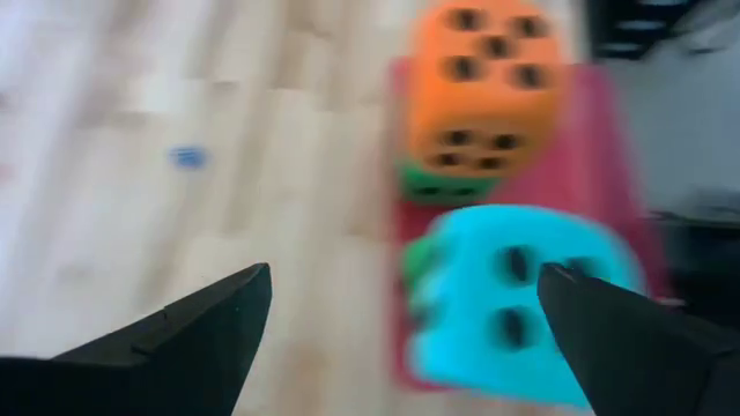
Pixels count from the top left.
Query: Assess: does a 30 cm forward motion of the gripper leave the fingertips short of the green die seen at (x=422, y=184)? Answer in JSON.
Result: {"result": false}
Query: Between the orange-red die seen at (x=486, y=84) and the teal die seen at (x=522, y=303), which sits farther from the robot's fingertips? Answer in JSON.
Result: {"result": "orange-red die"}
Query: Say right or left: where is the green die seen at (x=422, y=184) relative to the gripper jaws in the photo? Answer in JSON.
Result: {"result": "right"}
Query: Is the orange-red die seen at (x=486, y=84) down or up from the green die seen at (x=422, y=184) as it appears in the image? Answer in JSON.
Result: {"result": "up"}
